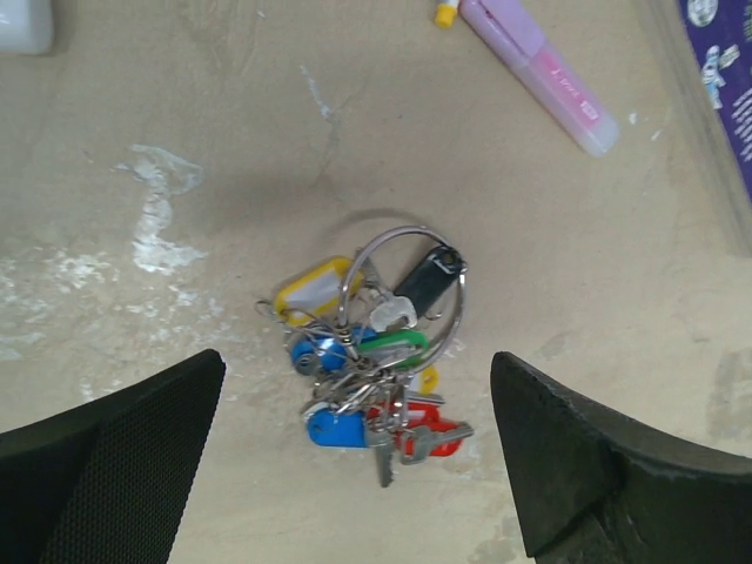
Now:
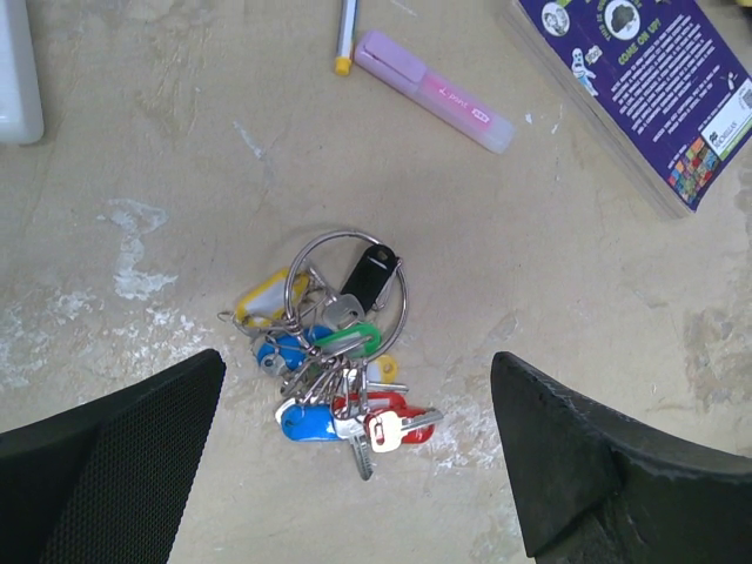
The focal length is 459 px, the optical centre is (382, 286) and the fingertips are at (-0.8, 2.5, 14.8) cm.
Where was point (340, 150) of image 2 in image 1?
[421, 124]
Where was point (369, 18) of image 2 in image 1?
out of view
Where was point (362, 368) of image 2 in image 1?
[406, 381]
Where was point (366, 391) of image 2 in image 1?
[404, 404]
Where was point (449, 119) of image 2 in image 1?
[552, 107]
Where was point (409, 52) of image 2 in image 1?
[530, 15]
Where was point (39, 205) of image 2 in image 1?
[42, 138]
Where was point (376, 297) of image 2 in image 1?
[432, 304]
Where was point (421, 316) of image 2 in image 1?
[472, 327]
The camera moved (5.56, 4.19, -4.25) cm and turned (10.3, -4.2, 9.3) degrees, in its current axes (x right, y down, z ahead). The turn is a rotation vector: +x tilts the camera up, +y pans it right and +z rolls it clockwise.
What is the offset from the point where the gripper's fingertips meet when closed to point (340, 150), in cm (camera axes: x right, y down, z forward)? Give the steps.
Match in image 1: (421, 124)
Lens distortion: small
Without the rotation = (421, 124) rotated by (-10.3, 4.2, -9.3) degrees = (433, 204)
Disparity in x = 433 - 340 = 93 px
Pixels from centre = 433 - 382 = 51 px
Depth = (focal length × move right - pixels from centre × move ahead) / disparity = (459 × 5.56 - 51 × (-4.25)) / 93 = (2552.04 - (-216.75)) / 93 = 2768.79 / 93 = 29.8 cm
Right of the camera = (x - centre x) × depth / focal length = (340 - 382) × 29.8 / 459 = -2.7 cm
Down from the camera = (y - centre y) × depth / focal length = (150 - 286) × 29.8 / 459 = -8.8 cm
From the fingertips = (right, down, depth) - fingertips = (-2.7, -8.8, 29.8) - (-0.8, 2.5, 14.8) = (-1.9, -11.3, 15.0) cm
Between the fingers? no
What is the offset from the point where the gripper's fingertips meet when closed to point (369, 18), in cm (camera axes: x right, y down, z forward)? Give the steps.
Match in image 1: out of view, so can't triangulate
Estimated depth ≈ 30.1 cm
Right of the camera ≈ -0.8 cm
Down from the camera ≈ -17.8 cm
From the fingertips = (right, down, depth) - fingertips = (-0.8, -17.8, 30.1) - (-0.8, 2.5, 14.8) = (0.0, -20.3, 15.3) cm
Between the fingers? no
